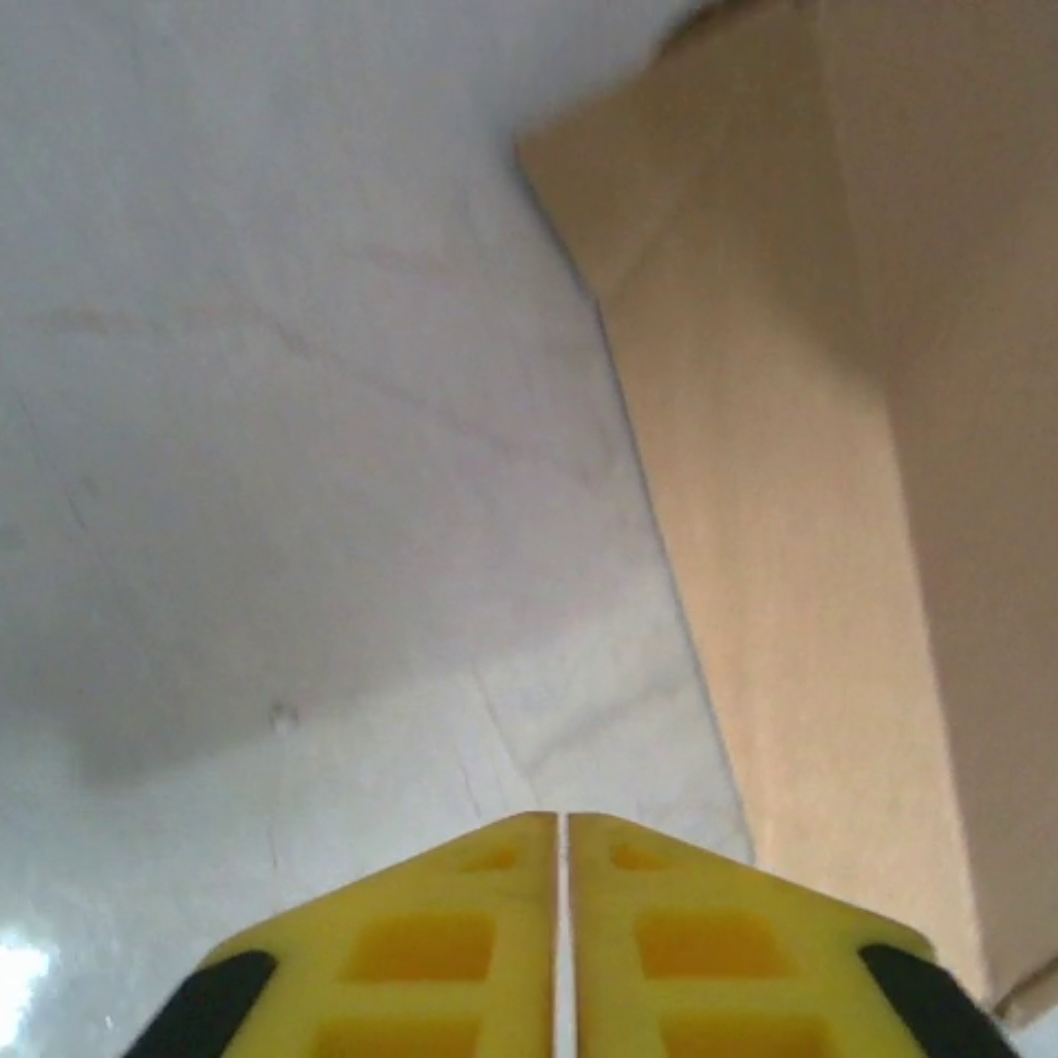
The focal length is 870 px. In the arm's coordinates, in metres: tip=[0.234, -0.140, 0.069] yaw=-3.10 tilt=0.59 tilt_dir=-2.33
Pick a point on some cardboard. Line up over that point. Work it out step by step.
Cardboard: pixel (924, 263)
Going straight down, the gripper lands at: (419, 732)
Gap right in the image ≈ 0.049 m
Gap up in the image ≈ 0.068 m
Image right, in the arm's axes = (cos(yaw), sin(yaw)) = (cos(-3.10), sin(-3.10)) = (-0.999, -0.042)
Image up, in the arm's axes = (-sin(yaw), cos(yaw)) = (0.042, -0.999)
Move = gap right · image right + gap up · image up = 0.049 · (-0.999, -0.042) + 0.068 · (0.042, -0.999) = (-0.046, -0.070) m
Goal = tip + move = (0.234, -0.140) + (-0.046, -0.070) = (0.188, -0.210) m
Distance to move = √((-0.046)² + (-0.070)²) = 0.084 m
Lined up before the move (within 0.02 m)? 0.084 ≥ 0.02, so no
